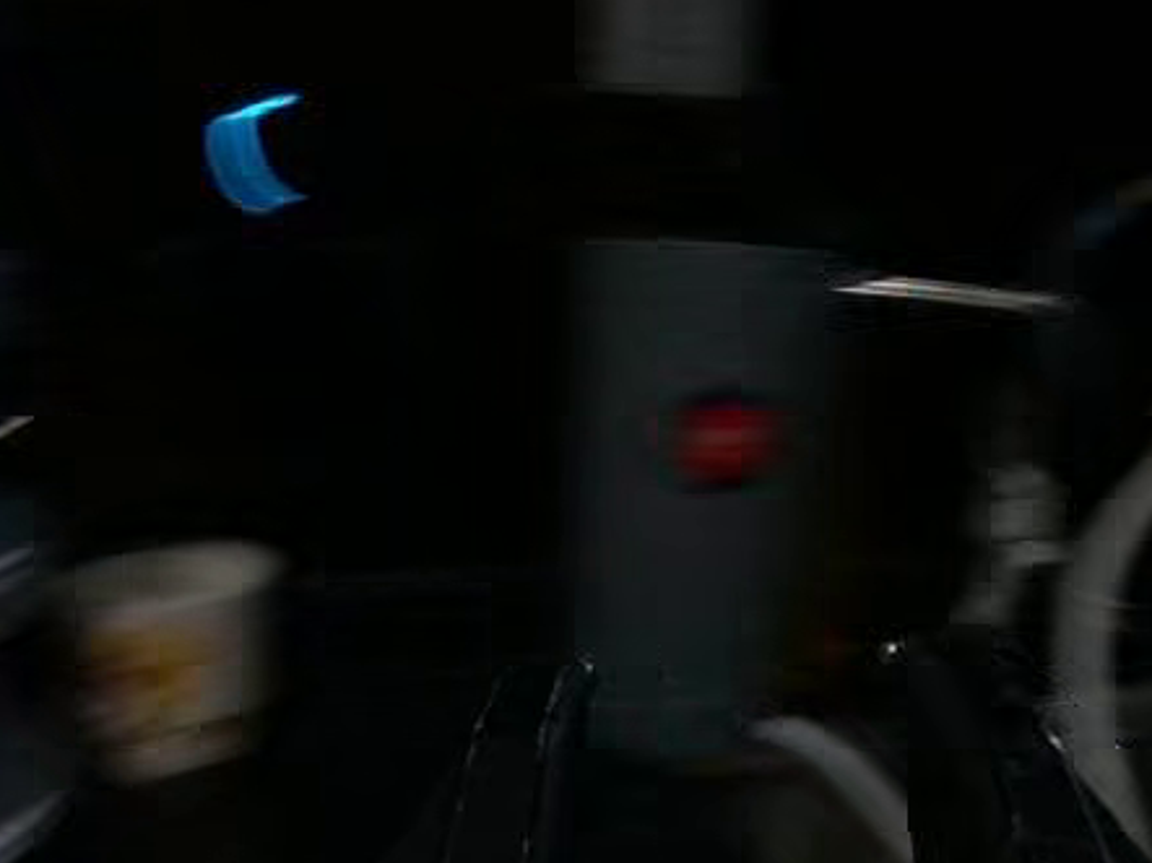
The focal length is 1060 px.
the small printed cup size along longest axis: 108 millimeters
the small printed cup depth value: 452 millimeters
